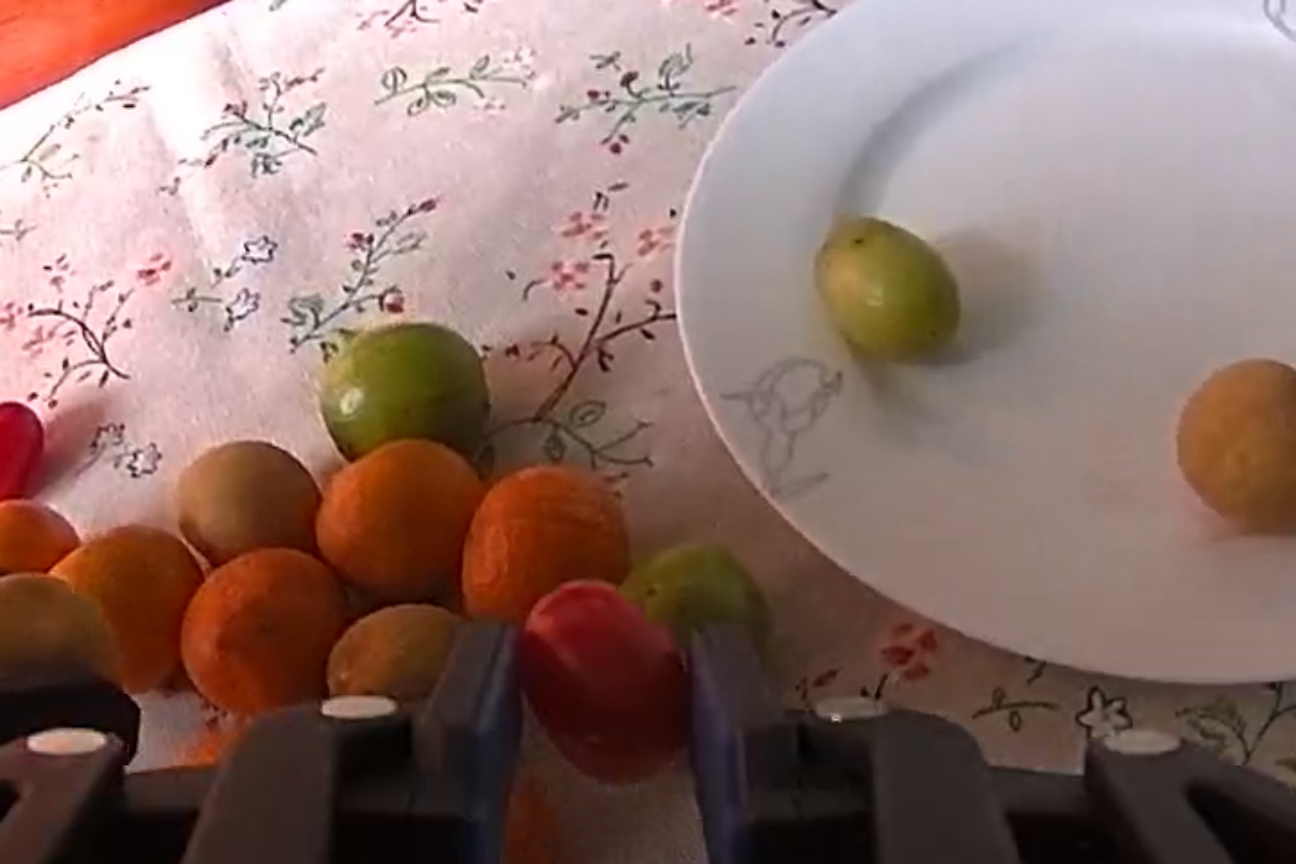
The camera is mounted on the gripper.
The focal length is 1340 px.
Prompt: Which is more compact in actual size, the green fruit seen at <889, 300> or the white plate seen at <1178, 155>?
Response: The green fruit.

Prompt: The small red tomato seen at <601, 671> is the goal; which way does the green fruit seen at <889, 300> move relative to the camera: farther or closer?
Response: Closer.

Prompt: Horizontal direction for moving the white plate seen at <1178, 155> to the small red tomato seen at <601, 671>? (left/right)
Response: Left.

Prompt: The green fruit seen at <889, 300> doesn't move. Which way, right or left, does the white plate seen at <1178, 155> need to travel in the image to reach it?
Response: Left.

